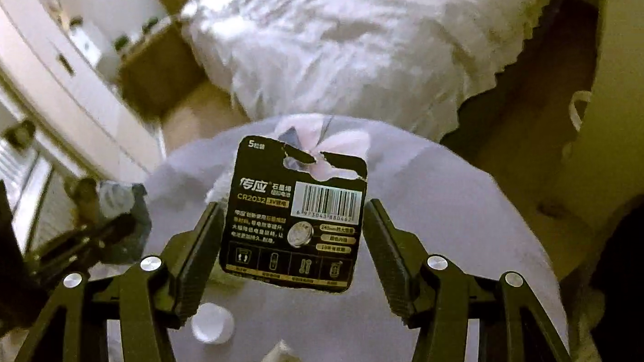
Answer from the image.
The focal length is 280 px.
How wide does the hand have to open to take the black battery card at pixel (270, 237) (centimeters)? 5.9 centimeters
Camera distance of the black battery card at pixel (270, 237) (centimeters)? 11.3 centimeters
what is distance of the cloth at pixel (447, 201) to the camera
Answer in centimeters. 17.7 centimeters
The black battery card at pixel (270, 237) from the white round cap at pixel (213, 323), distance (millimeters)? 151 millimeters
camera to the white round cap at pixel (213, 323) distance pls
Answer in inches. 7.7 inches
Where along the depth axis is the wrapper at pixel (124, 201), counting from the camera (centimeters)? 21.0 centimeters
